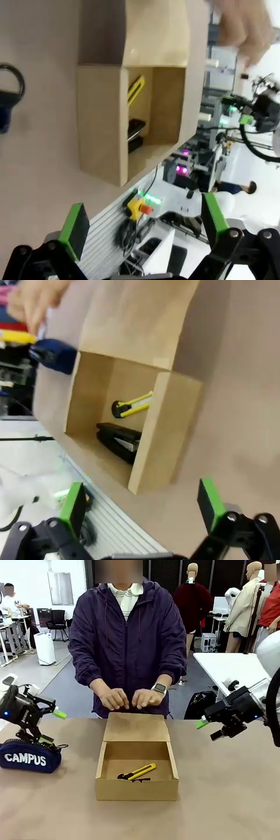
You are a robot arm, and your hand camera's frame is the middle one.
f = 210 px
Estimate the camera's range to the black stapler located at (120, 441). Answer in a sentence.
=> The distance from the camera to the black stapler located at (120, 441) is 0.414 m.
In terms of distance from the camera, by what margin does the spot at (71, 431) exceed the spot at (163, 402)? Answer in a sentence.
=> Along the viewing axis, the spot at (71, 431) lies beyond the spot at (163, 402) by 0.185 m.
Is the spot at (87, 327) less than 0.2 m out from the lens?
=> Nope
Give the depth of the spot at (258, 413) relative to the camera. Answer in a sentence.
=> The range from the camera to the spot at (258, 413) is 0.253 m.
